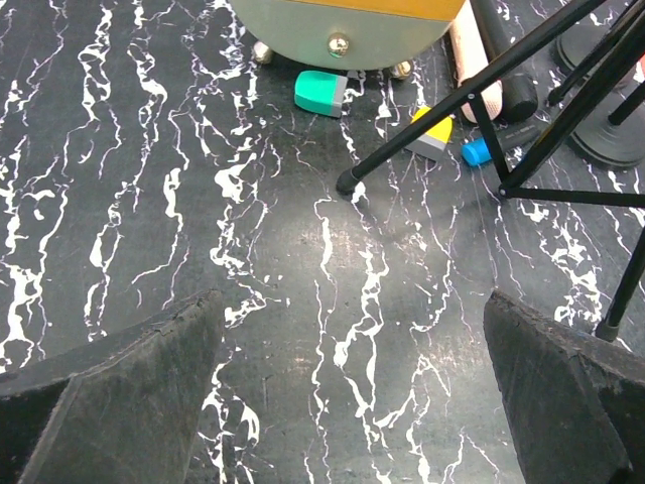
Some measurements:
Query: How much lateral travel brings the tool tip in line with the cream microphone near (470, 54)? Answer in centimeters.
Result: 12.9cm right.
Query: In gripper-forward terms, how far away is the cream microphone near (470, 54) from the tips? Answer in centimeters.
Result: 40.6cm.
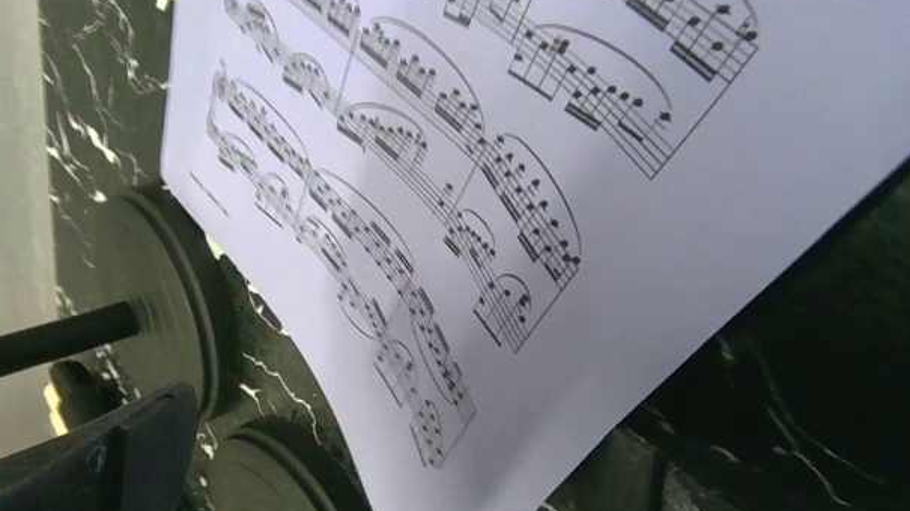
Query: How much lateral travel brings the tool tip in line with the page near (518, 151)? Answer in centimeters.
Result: 3.2cm right.
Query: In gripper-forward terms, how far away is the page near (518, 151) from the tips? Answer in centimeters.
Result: 3.6cm.
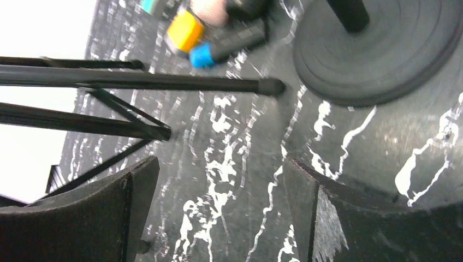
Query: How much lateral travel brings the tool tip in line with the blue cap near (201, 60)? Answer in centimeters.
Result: 2.7cm left.
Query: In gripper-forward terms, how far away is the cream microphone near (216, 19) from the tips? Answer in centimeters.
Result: 18.6cm.
